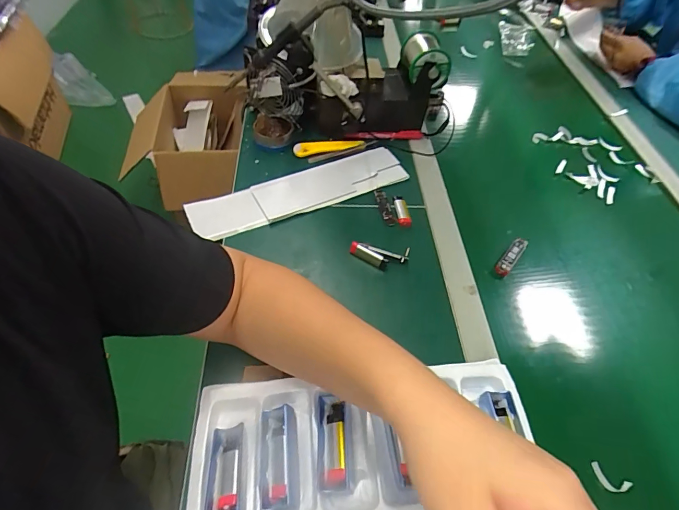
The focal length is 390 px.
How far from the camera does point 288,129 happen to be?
2.170 feet

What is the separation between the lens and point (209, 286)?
345mm

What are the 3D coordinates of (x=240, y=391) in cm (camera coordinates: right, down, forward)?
(-9.5, 13.1, 37.8)

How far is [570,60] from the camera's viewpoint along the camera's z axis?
1010 millimetres

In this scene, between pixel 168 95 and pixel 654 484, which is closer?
pixel 654 484

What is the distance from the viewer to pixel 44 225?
0.23 meters

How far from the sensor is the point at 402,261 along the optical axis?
1.750ft

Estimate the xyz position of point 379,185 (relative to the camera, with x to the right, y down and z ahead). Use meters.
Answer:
(0.064, -0.111, 0.623)

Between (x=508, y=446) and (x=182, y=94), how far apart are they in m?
1.59

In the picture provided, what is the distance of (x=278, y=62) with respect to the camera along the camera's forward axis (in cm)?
62.0

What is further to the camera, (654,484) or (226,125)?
(226,125)

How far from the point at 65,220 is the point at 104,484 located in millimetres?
223

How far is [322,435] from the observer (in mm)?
348

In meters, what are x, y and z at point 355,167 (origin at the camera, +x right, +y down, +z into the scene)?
(0.027, -0.143, 0.643)

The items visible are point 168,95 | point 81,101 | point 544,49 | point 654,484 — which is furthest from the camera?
point 81,101

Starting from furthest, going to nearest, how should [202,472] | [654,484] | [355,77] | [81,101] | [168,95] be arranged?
[81,101]
[168,95]
[355,77]
[654,484]
[202,472]

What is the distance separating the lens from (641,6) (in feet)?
3.58

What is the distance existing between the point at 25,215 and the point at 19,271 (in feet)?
0.10

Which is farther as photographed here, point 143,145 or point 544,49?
point 143,145

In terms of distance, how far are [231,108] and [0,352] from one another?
1.46 meters

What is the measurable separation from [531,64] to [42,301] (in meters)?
1.17

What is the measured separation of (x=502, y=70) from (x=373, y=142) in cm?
57.3

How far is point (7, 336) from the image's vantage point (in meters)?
0.21
